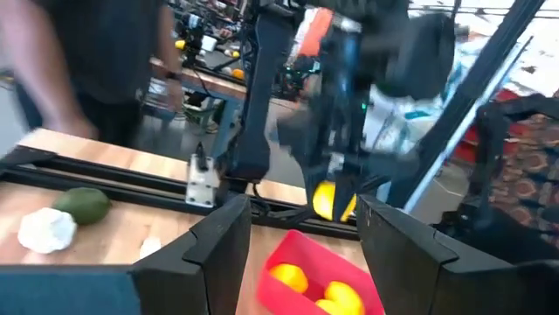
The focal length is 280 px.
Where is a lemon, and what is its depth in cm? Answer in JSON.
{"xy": [286, 272], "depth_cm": 43.7}
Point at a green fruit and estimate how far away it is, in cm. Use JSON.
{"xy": [84, 201], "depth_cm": 41.6}
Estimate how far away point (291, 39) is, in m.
0.505
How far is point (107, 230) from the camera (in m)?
0.439
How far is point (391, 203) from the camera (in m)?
0.640
